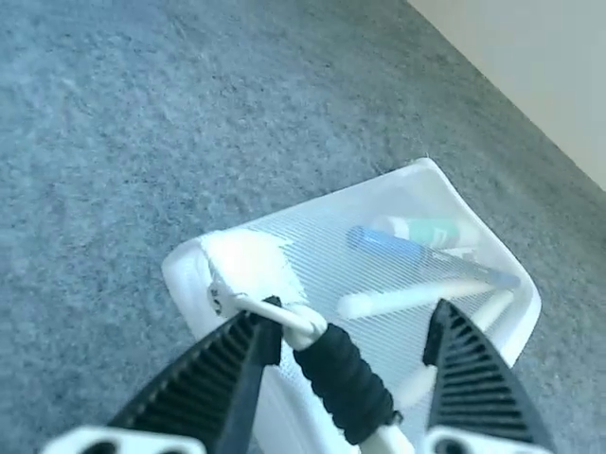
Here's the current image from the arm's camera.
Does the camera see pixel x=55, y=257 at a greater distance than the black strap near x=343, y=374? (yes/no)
Yes.
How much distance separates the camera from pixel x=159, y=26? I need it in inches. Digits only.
11.7
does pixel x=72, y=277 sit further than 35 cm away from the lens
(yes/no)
No.
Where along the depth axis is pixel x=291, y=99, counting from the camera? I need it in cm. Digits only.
30.8
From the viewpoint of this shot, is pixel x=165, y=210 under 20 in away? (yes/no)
Yes.
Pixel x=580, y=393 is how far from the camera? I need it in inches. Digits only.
10.3
